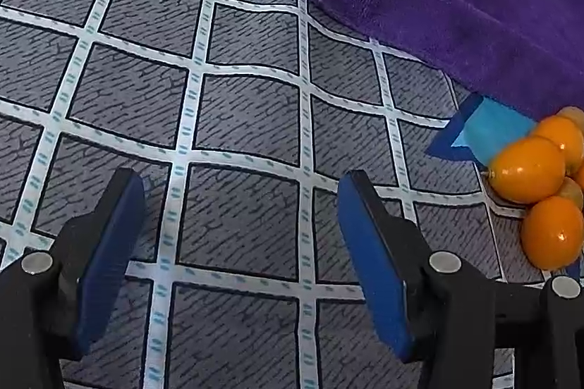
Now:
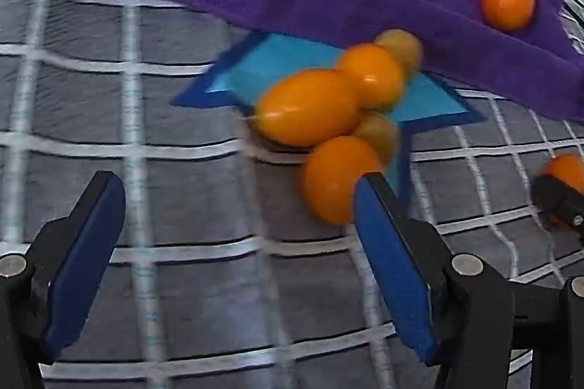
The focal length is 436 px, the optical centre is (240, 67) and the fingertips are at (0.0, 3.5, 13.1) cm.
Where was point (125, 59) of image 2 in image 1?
[383, 103]
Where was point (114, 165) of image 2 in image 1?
[392, 208]
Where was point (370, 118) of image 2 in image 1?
[567, 183]
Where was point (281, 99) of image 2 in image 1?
[512, 158]
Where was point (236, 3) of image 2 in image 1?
[468, 65]
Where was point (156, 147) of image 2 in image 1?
[420, 192]
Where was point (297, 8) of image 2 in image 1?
[511, 77]
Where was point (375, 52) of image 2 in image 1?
[567, 125]
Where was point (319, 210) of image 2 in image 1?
[537, 258]
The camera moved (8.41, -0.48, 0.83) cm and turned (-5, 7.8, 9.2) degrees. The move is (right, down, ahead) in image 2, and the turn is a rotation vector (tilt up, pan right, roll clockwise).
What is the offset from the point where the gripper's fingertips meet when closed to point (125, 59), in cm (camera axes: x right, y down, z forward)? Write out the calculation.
Same point in image 1: (383, 103)
Lens distortion: small
Without the rotation = (383, 103) rotated by (5, -7.8, -9.2) degrees = (321, 47)
Parallax in x = 321 - 125 = 196 px
Pixels from centre = 321 - 240 = 81 px
Depth = (focal length × move right - pixels from centre × move ahead) / parallax = (436 × 8.41 - 81 × 0.83) / 196 = (3666.76 - 67.23) / 196 = 3599.53 / 196 = 18.4 cm
Right of the camera ≈ -5.0 cm
Down from the camera ≈ -0.3 cm
Offset = (right, down, depth) - fingertips = (-5.0, -0.3, 18.4) - (0.0, 3.5, 13.1) = (-5.0, -3.8, 5.3) cm
Would closing now pinch that exact spot? no
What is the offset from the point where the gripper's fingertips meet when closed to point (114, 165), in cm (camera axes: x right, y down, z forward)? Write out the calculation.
Same point in image 1: (392, 208)
Lens distortion: too large to triangulate
Depth ≈ 14.4 cm
Right of the camera ≈ -4.4 cm
Down from the camera ≈ 3.4 cm
Offset = (right, down, depth) - fingertips = (-4.4, 3.4, 14.4) - (0.0, 3.5, 13.1) = (-4.4, -0.1, 1.3) cm
Would closing now pinch that exact spot? maybe
